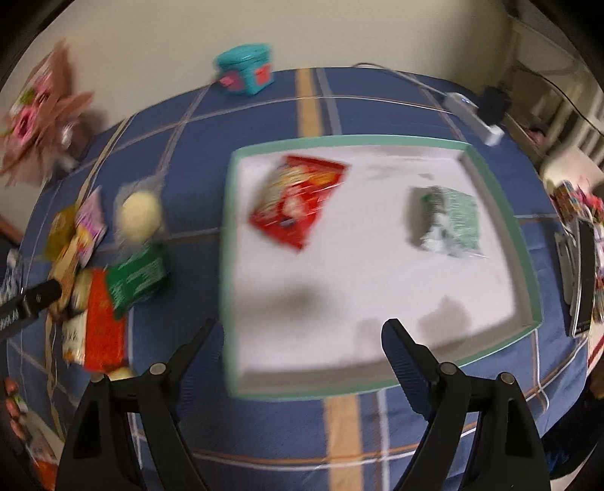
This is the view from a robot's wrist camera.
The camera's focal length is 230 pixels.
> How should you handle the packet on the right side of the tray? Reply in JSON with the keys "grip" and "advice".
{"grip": "gentle", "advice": "Pinch the packet lightly across its middle and lift it straight up, so the wrapper and its contents aren't crushed."}
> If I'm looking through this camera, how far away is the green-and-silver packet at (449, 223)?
16.9 cm
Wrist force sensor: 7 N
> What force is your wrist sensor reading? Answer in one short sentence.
My wrist force sensor reads 7 N.
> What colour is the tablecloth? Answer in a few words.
Dark blue with striped lines
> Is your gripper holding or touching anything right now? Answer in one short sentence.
No, my gripper isn't holding or touching anything.
